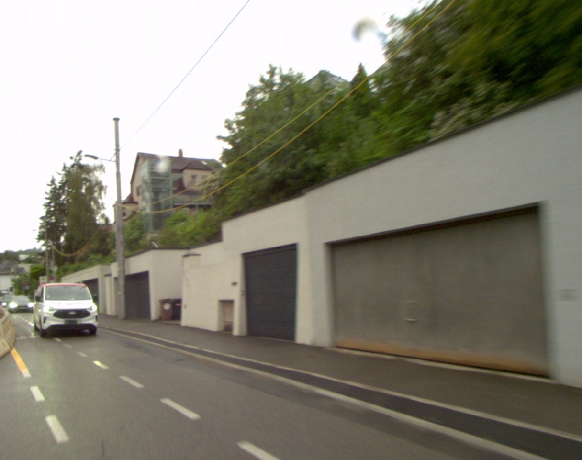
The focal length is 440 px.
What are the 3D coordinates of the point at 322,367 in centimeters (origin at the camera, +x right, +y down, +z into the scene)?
(51, 252, 811)

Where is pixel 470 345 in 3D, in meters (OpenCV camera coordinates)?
(2.54, 1.74, 7.13)

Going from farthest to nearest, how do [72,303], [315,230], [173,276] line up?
[173,276] → [72,303] → [315,230]

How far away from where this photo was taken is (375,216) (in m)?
8.57

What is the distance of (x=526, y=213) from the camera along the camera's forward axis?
21.5 feet

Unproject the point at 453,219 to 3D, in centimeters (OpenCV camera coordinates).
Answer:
(226, -10, 734)

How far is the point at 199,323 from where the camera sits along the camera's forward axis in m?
14.3

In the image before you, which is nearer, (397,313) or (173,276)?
(397,313)

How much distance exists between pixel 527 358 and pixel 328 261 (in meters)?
4.11

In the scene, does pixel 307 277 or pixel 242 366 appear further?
pixel 307 277

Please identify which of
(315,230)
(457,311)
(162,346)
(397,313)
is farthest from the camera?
(162,346)

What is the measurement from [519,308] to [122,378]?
624cm

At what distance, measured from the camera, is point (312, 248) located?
1011cm

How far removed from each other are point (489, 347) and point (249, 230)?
694 centimetres

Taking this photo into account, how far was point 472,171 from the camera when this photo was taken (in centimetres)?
717

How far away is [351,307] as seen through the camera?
9.22 meters

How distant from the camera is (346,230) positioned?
9197mm

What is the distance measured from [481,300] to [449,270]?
2.27ft

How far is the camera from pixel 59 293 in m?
15.1

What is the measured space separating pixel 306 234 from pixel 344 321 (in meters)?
2.35

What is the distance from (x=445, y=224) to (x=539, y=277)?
144 cm

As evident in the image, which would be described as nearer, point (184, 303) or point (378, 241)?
point (378, 241)

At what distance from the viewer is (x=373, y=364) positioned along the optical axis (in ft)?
27.4
